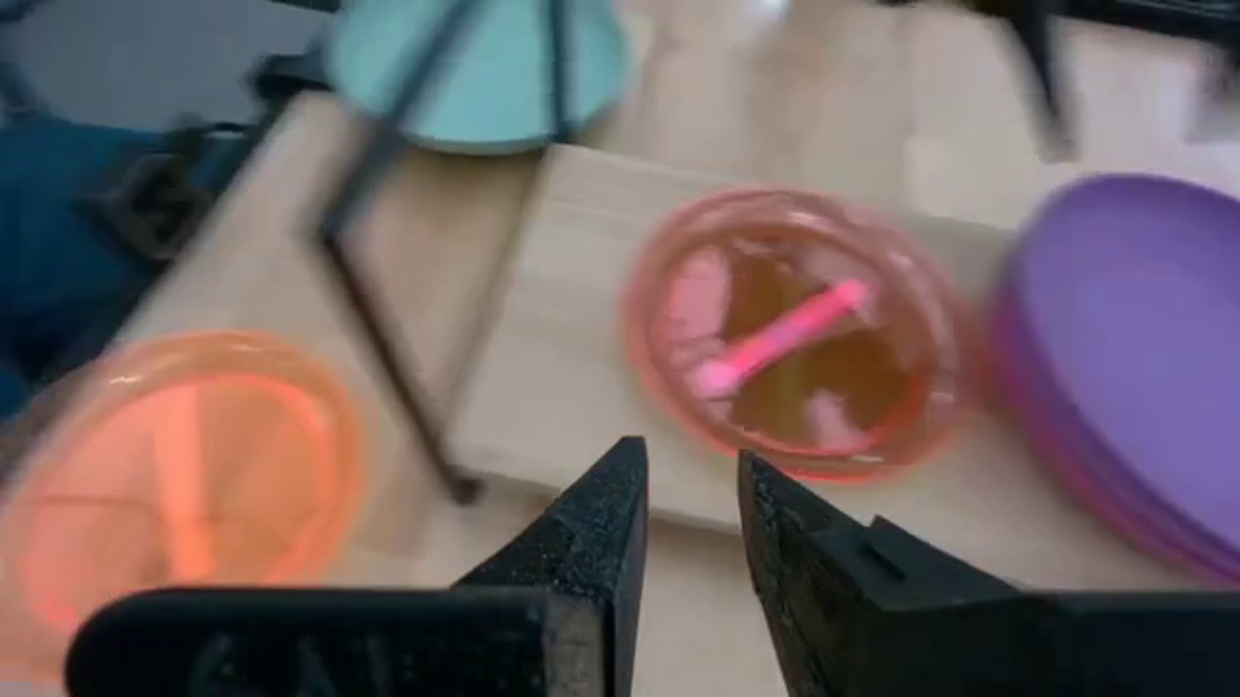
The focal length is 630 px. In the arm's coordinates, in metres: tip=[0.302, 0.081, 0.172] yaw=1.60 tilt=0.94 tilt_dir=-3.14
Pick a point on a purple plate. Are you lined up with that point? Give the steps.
Purple plate: pixel (1126, 264)
Spot straight below the gripper: (632, 635)
Offset right in the image ≈ 0.244 m
Offset up in the image ≈ 0.163 m
Image right, in the arm's axes = (cos(yaw), sin(yaw)) = (cos(1.60), sin(1.60)) = (-0.029, 1.000)
Image up, in the arm's axes = (-sin(yaw), cos(yaw)) = (-1.000, -0.029)
Move = offset right * image right + offset up * image up = 0.244 * (-0.029, 1.000) + 0.163 * (-1.000, -0.029) = (-0.170, 0.239) m
New position = tip + move = (0.302, 0.081) + (-0.170, 0.239) = (0.132, 0.320) m
Distance to move = sqrt((-0.170)^2 + 0.239^2) = 0.293 m
Lined up (within 0.02 m)? 0.293 >= 0.02, so no
